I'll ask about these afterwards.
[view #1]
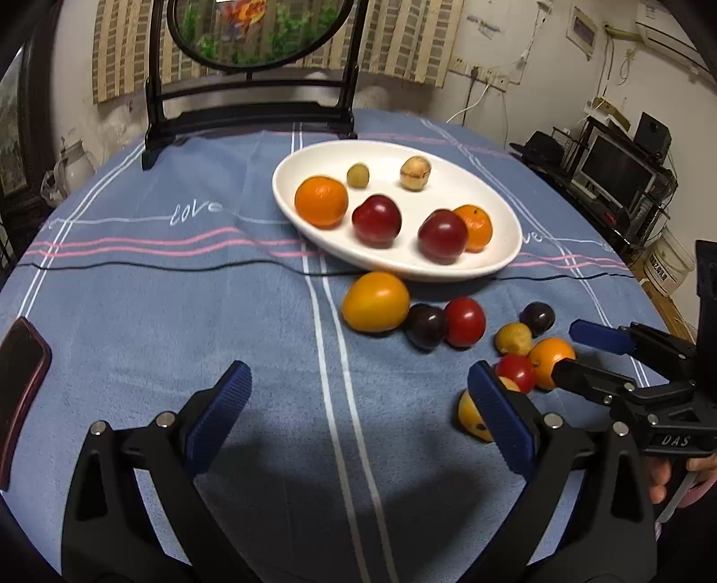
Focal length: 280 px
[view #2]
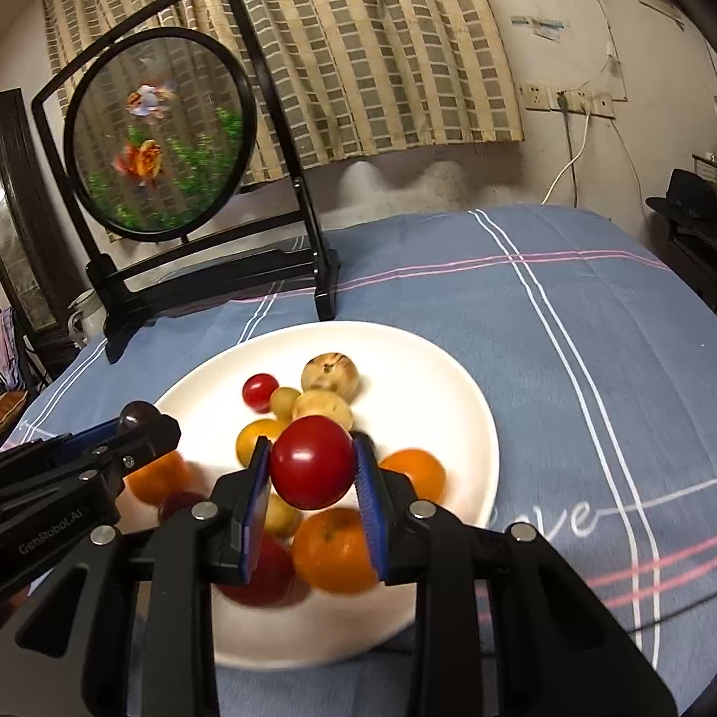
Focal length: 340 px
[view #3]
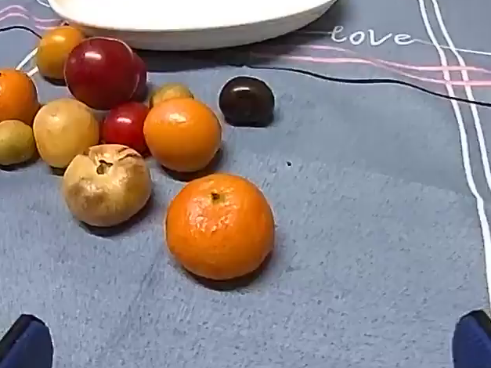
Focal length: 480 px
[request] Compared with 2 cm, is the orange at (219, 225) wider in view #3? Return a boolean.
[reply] True
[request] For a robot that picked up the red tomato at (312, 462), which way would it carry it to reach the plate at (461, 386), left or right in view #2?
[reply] Right.
